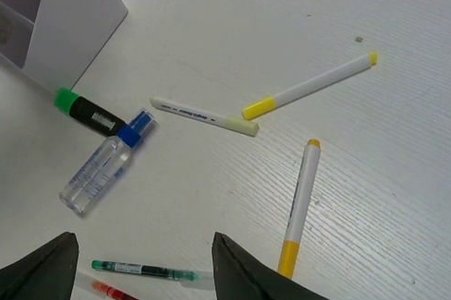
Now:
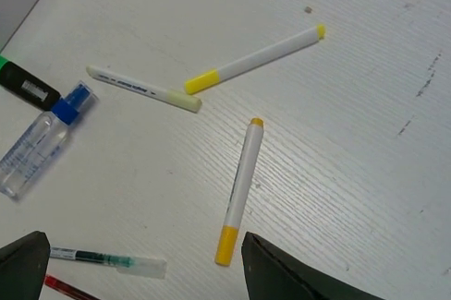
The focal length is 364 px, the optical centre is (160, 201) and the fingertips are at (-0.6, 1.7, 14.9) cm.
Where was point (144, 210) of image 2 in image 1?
[206, 226]
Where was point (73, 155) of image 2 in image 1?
[135, 176]
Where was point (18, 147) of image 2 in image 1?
[86, 168]
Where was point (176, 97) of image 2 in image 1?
[235, 122]
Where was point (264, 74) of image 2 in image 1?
[319, 99]
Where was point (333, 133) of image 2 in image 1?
[390, 151]
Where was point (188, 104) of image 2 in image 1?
[246, 129]
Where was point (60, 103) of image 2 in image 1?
[124, 128]
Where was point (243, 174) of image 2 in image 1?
[302, 191]
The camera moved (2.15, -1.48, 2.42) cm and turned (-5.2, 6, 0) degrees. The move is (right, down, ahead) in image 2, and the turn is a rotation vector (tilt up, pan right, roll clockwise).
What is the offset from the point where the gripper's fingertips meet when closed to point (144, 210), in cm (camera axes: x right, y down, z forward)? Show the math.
Same point in image 1: (206, 226)
Lens distortion: small
Corrected for the turn = (206, 226) rotated by (5.2, -6, 0) degrees = (168, 193)
Parallax in x = 168 − 144 = 24 px
Pixels from centre = 168 − 160 = 8 px
Depth = (focal length × move right − pixels from centre × move ahead) ÷ parallax = (364 × 2.15 − 8 × 2.42) ÷ 24 = (782.6 − 19.36) ÷ 24 = 763.24 ÷ 24 = 31.8 cm
Right of the camera = (x − centre x) × depth ÷ focal length = (144 − 160) × 31.8 ÷ 364 = -1.4 cm
Down from the camera = (y − centre y) × depth ÷ focal length = (210 − 201) × 31.8 ÷ 364 = 0.8 cm
Offset = (right, down, depth) − fingertips = (-1.4, 0.8, 31.8) − (-0.6, 1.7, 14.9) = (-0.8, -0.9, 16.9) cm
Would closing now pinch that exact spot? no
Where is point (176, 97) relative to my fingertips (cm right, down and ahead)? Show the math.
Same point in image 1: (235, 122)
Lens distortion: small
Corrected for the turn = (235, 122) rotated by (5.2, -6, 0) degrees = (197, 88)
Parallax in x = 197 − 176 = 21 px
Pixels from centre = 197 − 160 = 37 px
Depth = (focal length × move right − pixels from centre × move ahead) ÷ parallax = (364 × 2.15 − 37 × 2.42) ÷ 21 = (782.6 − 89.54) ÷ 21 = 693.06 ÷ 21 = 33.0 cm
Right of the camera = (x − centre x) × depth ÷ focal length = (176 − 160) × 33.0 ÷ 364 = 1.5 cm
Down from the camera = (y − centre y) × depth ÷ focal length = (97 − 201) × 33.0 ÷ 364 = -9.4 cm
Offset = (right, down, depth) − fingertips = (1.5, -9.4, 33.0) − (-0.6, 1.7, 14.9) = (2.1, -11.1, 18.1) cm
Would closing now pinch that exact spot? no
